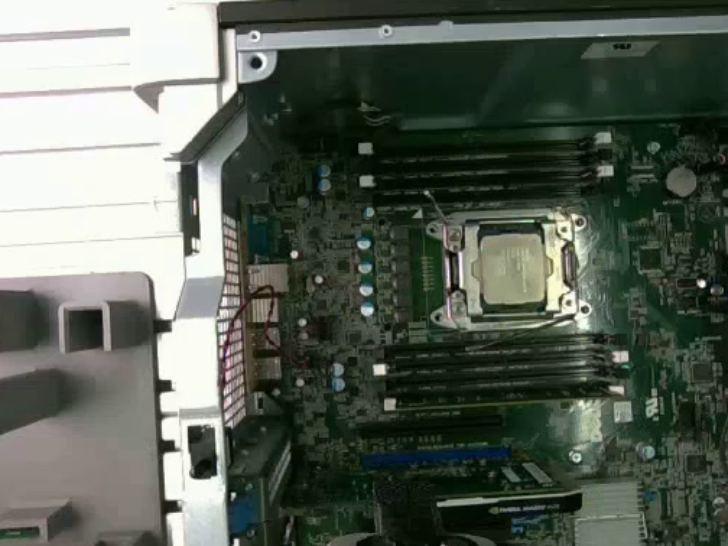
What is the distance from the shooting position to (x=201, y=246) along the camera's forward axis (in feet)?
0.570

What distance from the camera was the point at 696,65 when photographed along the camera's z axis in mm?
256

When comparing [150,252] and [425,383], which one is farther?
[150,252]

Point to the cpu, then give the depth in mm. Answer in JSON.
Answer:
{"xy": [514, 270], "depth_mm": 310}

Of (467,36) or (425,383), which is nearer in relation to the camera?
(467,36)

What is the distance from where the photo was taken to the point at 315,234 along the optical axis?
362 mm

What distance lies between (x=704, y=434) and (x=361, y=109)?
25.7 centimetres

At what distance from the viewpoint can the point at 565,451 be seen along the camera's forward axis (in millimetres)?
299

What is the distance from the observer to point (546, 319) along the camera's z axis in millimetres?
299

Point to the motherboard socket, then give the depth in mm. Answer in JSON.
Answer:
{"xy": [449, 308], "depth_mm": 312}

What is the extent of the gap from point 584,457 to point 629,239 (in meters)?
0.128

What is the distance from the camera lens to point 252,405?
0.333 m

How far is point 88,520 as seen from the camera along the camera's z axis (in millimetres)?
366

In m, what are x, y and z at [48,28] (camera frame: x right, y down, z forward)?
(-0.151, -0.117, 0.275)

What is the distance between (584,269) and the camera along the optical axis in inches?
12.26

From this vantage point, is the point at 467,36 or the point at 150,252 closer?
the point at 467,36

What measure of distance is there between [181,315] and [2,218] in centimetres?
23.6

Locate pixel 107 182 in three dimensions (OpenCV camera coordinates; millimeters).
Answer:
(-137, -48, 308)

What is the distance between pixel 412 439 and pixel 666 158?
240 millimetres
